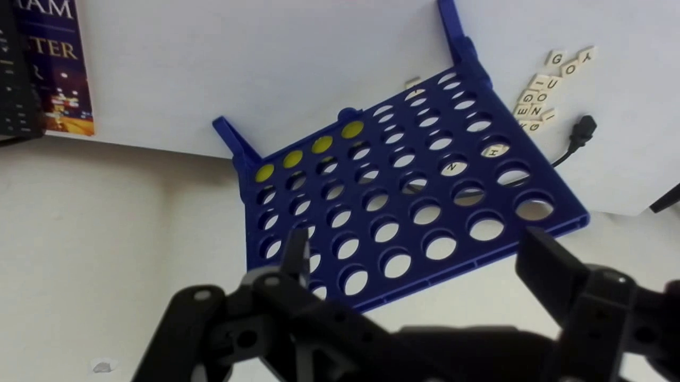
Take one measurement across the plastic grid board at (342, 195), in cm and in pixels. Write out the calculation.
True size ≈ 25.1 cm
Edges: (246, 231), (522, 131)
Apparent size = √((522 - 246)² + (231 - 131)²) = 294 px
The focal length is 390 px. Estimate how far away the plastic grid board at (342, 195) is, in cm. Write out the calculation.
Distance = focal length · true size / apparent size = 390 · 25.1 / 294 = 33.3 cm
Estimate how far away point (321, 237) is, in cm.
32.3
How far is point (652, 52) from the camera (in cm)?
46.4
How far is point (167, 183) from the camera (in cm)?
46.5
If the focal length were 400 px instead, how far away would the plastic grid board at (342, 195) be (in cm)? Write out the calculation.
Distance = focal length · true size / apparent size = 400 · 25.1 / 294 = 34.1 cm
